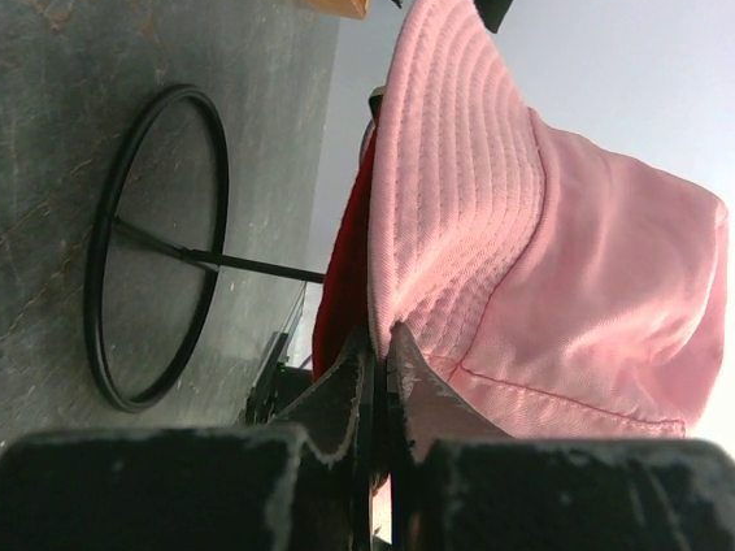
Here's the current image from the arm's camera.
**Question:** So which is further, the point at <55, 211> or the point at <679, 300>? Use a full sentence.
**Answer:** Between the point at <55, 211> and the point at <679, 300>, the object deeper in the scene is the point at <679, 300>.

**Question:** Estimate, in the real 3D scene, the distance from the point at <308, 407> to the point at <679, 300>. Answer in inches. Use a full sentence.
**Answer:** The vector from the point at <308, 407> to the point at <679, 300> has a length of 7.9 inches.

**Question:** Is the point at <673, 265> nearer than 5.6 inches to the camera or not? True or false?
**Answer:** False.

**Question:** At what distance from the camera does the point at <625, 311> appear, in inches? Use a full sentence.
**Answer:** The depth of the point at <625, 311> is 8.3 inches.

